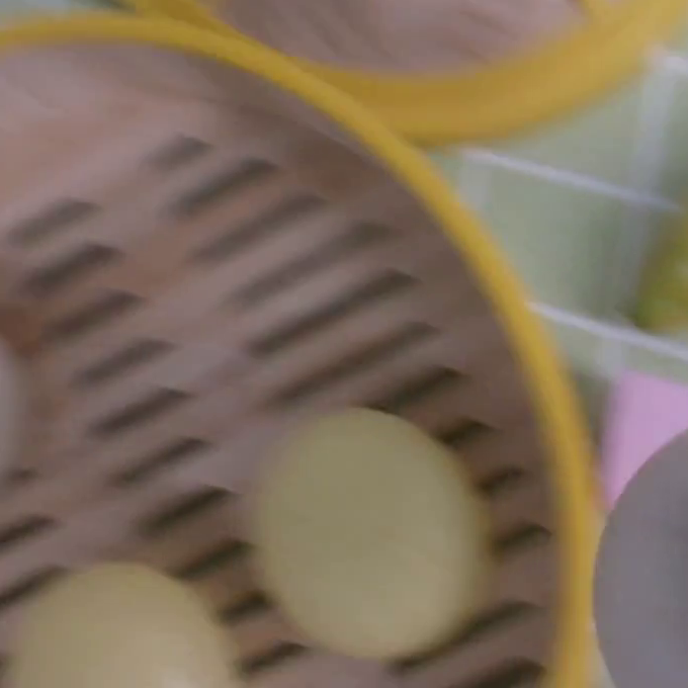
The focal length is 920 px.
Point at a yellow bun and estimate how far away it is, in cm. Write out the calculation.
Location: (370, 509)
Opposite edges: (257, 542), (485, 525)
Size in the image = √((485 − 257)² + (542 − 525)²) = 229 px
Real size ≈ 5.6 cm
Depth = focal length × real size / size in the image = 920 × 5.6 / 229 = 22.5 cm
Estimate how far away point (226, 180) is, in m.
0.242
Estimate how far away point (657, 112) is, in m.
0.251
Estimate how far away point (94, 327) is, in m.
0.249
